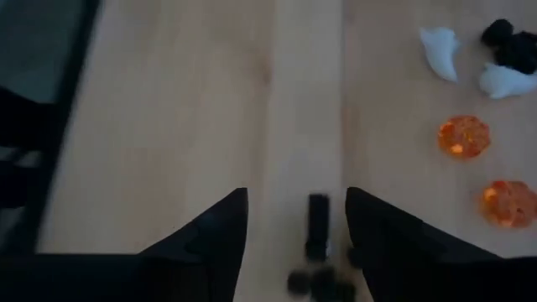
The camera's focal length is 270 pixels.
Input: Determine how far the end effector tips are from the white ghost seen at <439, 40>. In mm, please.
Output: 135
